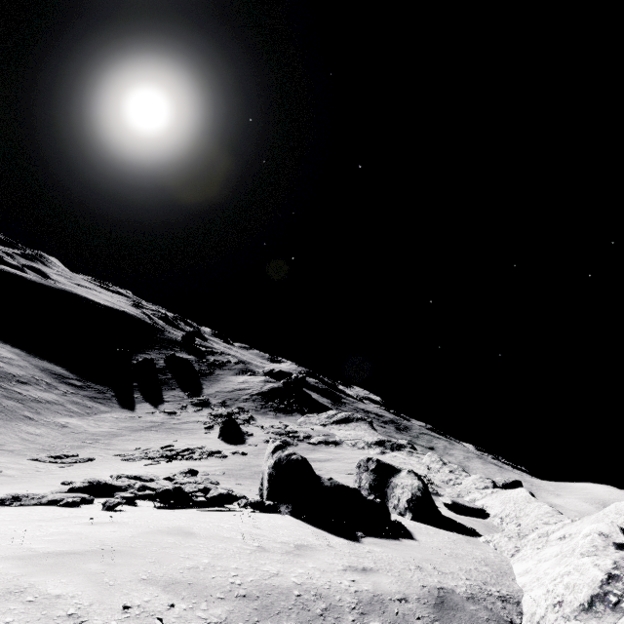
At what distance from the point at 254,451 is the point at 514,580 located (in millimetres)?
22884

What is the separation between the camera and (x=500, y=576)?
591 cm

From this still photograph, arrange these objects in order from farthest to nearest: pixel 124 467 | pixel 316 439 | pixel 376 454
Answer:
pixel 316 439 > pixel 376 454 > pixel 124 467

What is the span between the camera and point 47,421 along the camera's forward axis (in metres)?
28.8

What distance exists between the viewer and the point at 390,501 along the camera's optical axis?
33.6 ft

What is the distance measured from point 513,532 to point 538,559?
2308mm

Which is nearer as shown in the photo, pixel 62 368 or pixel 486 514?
pixel 486 514

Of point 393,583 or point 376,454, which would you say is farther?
point 376,454

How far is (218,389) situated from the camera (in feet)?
164

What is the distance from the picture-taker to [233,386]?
5156cm

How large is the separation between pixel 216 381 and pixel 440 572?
52.9 m

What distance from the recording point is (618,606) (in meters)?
3.00

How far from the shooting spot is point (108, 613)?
2.53m

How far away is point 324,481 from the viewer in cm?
825

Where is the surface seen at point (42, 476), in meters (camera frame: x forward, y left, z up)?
(17.39, 15.03, -9.16)

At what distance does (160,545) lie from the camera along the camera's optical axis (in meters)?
4.05

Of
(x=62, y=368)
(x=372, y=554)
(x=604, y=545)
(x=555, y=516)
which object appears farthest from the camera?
(x=62, y=368)

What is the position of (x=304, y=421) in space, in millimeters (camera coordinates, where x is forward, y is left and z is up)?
(41219, 966, -14491)

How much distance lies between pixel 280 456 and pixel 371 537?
2.96m

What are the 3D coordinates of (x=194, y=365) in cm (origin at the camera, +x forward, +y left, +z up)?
(6066, 2284, -1033)

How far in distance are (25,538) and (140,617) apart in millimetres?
2739

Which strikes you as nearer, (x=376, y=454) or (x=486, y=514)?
(x=486, y=514)

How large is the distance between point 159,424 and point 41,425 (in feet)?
34.5
